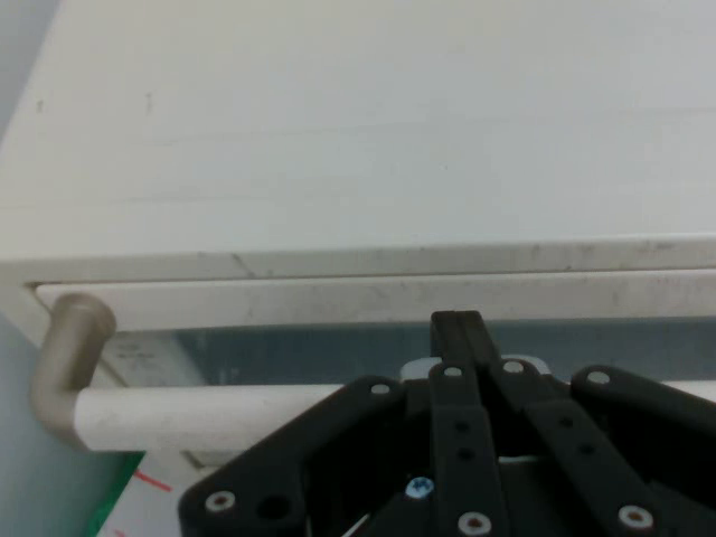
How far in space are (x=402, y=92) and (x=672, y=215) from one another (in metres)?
0.101

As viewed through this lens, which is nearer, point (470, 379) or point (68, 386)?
point (470, 379)

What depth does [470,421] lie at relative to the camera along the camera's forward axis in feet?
0.398

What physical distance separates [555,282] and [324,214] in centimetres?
7.8

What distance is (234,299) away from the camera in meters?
0.233

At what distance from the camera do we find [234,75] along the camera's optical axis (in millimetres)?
260

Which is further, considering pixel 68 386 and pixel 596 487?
pixel 68 386

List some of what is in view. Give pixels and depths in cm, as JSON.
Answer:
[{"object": "cream handle bar", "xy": [200, 415], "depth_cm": 20.2}]

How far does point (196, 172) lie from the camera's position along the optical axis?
23.4 centimetres

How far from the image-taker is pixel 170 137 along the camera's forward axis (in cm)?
24.5

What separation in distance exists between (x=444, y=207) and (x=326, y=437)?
0.112 m

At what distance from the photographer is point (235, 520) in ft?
0.330

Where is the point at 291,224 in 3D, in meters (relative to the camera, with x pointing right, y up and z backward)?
(-0.022, 0.014, -0.219)

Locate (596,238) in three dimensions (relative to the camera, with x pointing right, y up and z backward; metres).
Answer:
(0.072, 0.009, -0.206)

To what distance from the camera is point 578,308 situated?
23.0 centimetres

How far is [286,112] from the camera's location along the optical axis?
247 mm

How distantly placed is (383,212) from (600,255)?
0.069 meters
